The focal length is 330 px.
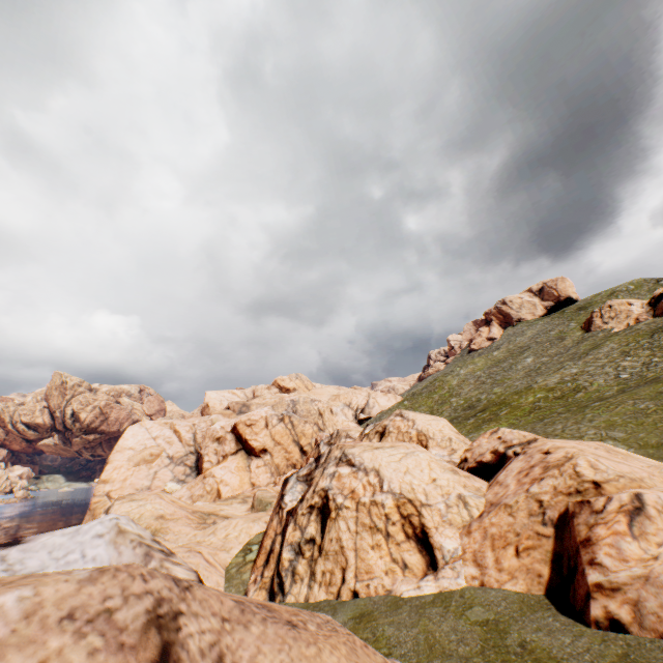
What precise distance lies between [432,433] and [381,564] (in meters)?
17.4

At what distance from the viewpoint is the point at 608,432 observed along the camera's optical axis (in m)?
22.6

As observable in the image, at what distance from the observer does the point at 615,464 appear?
39.5 feet

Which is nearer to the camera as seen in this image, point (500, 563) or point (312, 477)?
point (500, 563)

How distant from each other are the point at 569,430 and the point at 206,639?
1138 inches

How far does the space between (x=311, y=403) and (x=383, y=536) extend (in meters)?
60.8

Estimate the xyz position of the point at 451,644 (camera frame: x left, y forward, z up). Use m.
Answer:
(-3.18, 8.82, -8.34)

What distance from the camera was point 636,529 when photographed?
8523mm

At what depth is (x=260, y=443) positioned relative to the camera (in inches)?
2586

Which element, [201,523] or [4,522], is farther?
[4,522]

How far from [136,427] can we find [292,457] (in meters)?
36.4

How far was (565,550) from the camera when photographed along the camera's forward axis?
32.5ft

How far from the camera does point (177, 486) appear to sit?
2611 inches

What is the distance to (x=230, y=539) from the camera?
21391mm

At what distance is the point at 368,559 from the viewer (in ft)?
46.1

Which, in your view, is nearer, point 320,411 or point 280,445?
point 280,445

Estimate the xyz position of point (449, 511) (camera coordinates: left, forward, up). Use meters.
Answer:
(-5.02, 14.15, -7.67)

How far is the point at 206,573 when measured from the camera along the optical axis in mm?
17906

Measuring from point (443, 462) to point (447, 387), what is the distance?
63.8 meters

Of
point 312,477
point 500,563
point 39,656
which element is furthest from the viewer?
point 312,477

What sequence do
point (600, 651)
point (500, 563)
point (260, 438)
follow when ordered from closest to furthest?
point (600, 651)
point (500, 563)
point (260, 438)

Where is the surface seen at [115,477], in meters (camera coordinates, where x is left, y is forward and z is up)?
(42.31, 64.94, -28.51)

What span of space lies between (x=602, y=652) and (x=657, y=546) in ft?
9.43
